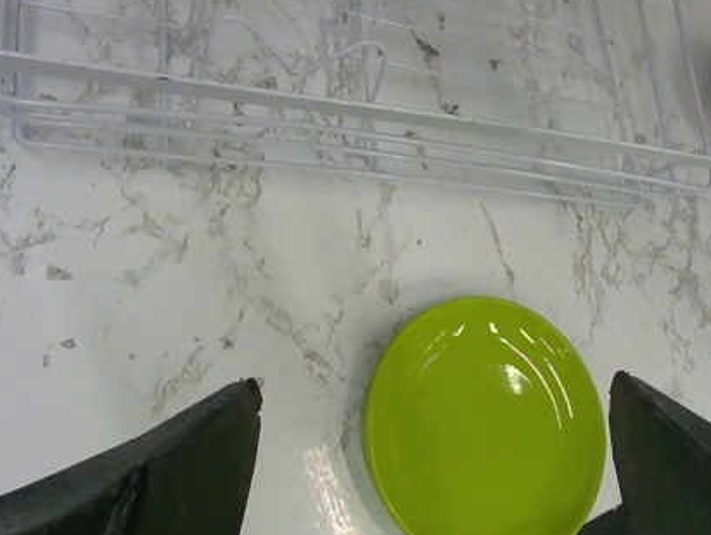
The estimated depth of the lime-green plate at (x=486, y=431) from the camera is 37.2 cm.
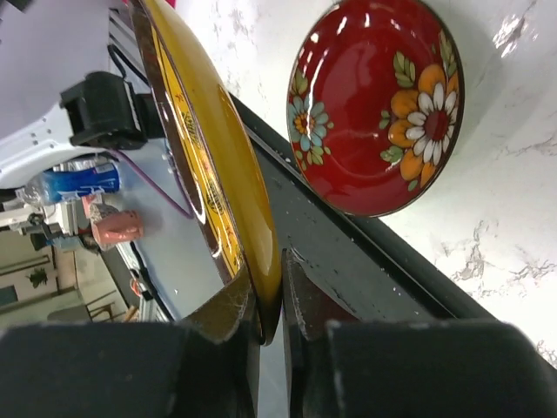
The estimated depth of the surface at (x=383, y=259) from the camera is 30.7 cm.
